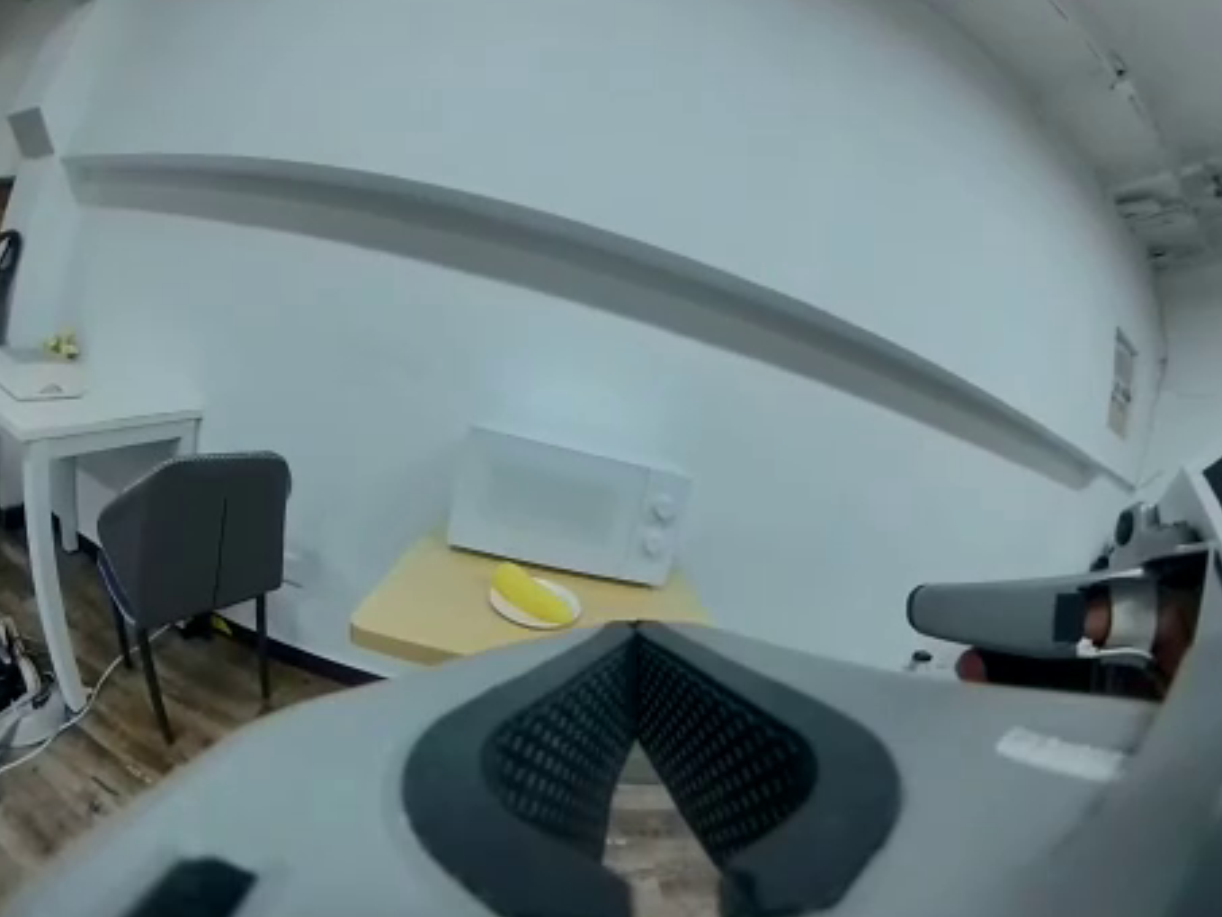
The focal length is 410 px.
Measure longest side of the microwave at [527, 500]. Answer in cm. Just the number. Answer: 45.4
Compare the microwave at [527, 500] with the round white plate at [521, 618]: which one is closer to the camera? Answer: round white plate
